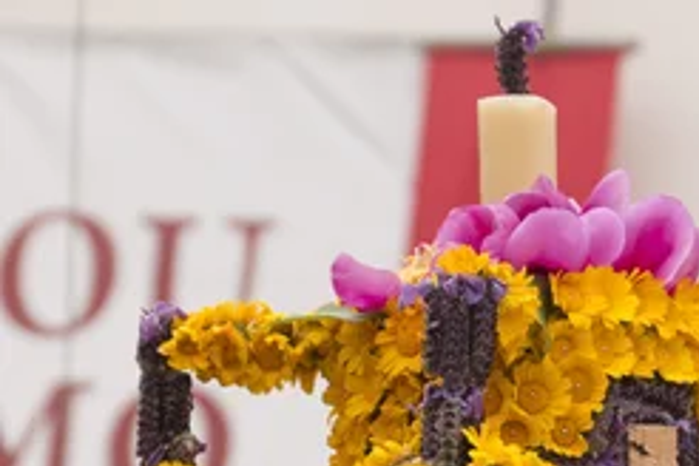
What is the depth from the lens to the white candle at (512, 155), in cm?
261.4
